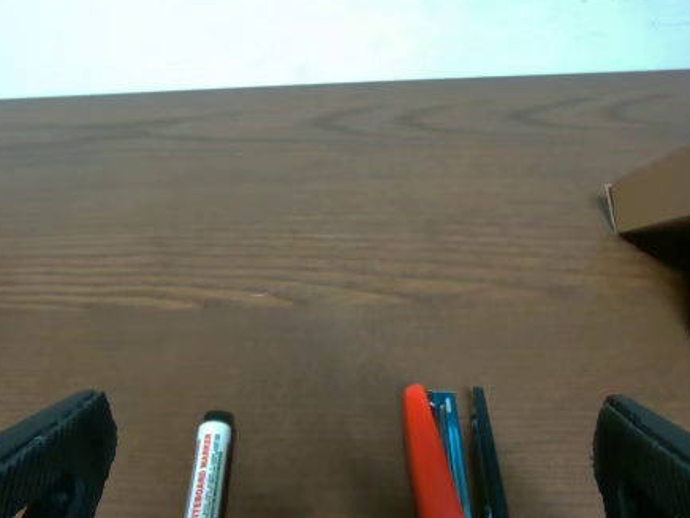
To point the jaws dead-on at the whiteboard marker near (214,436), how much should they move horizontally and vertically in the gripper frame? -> 6.3 cm left; 11.8 cm down
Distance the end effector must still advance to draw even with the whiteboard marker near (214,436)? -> Approximately 10.7 cm
